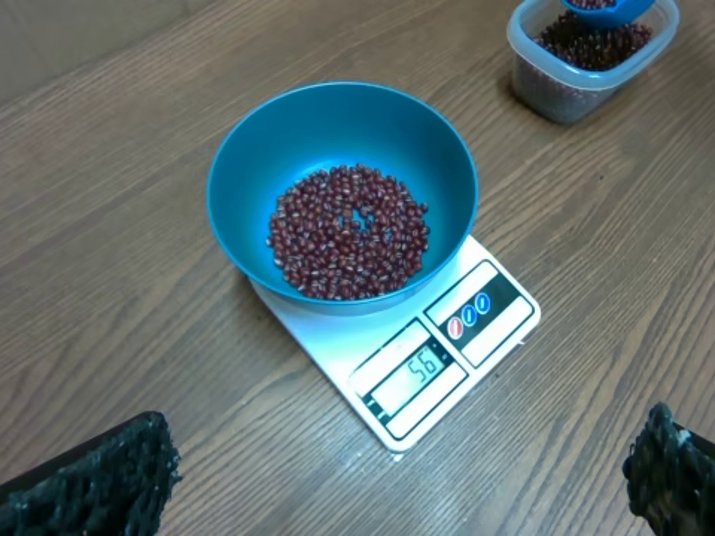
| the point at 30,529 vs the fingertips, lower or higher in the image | lower |
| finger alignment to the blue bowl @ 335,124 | left 2.2 inches; up 0.4 inches |
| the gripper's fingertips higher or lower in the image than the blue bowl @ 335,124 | lower |
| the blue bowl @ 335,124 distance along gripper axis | 11.7 inches |
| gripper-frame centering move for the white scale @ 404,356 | left 0.2 inches; down 5.1 inches |
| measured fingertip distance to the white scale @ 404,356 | 9.6 inches |
